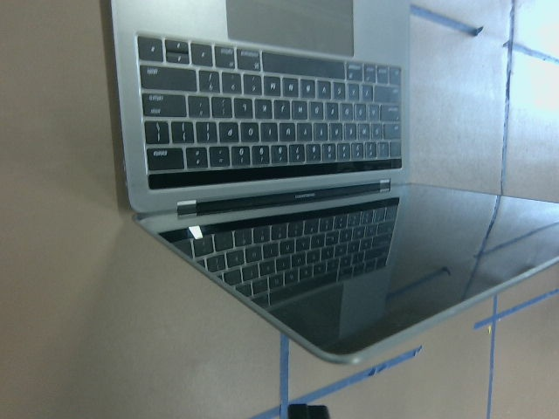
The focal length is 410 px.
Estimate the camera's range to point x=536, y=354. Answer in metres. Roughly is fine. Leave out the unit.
0.73

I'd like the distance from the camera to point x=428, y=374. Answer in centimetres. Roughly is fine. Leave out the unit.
53

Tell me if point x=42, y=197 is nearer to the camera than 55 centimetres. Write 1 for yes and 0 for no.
1

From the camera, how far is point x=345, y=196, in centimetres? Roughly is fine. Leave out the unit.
39

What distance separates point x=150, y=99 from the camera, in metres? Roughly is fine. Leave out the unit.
0.28

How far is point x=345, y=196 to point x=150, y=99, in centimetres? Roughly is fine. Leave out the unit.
20

